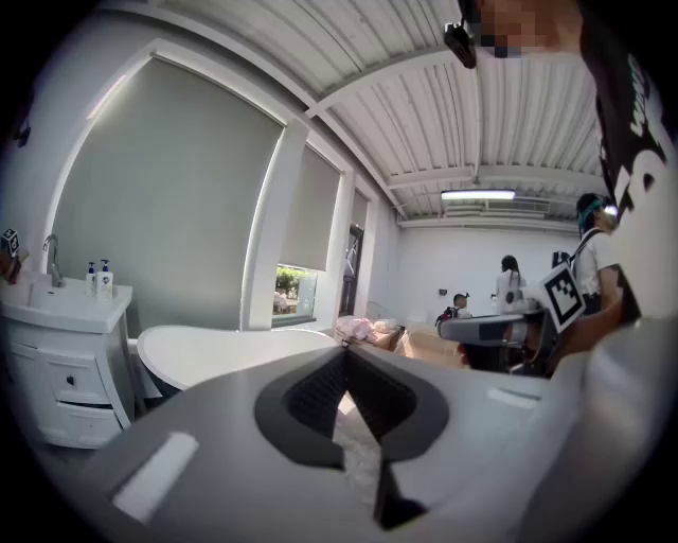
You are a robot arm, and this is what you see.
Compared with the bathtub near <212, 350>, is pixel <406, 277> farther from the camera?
yes
